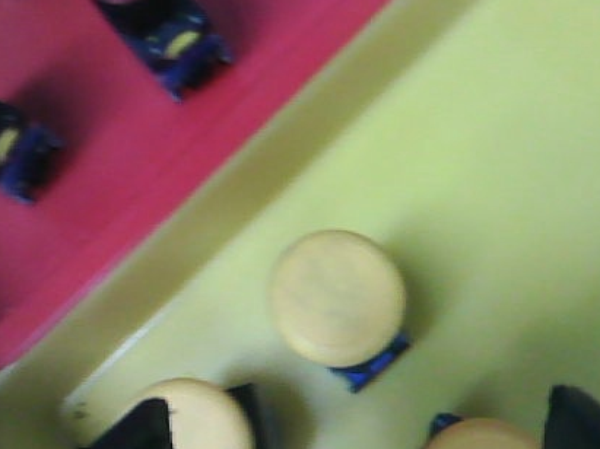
depth to pixel (120, 363):
27 cm
Distance (pixel (194, 201), pixel (82, 417)):
9 cm
more distant of pixel (377, 57) / pixel (559, 417):
pixel (377, 57)
pixel (73, 279) observed depth:
25 cm
distance from camera to pixel (82, 417):
27 cm
pixel (194, 201) z distance from camera:
26 cm
measured depth of pixel (79, 242):
29 cm
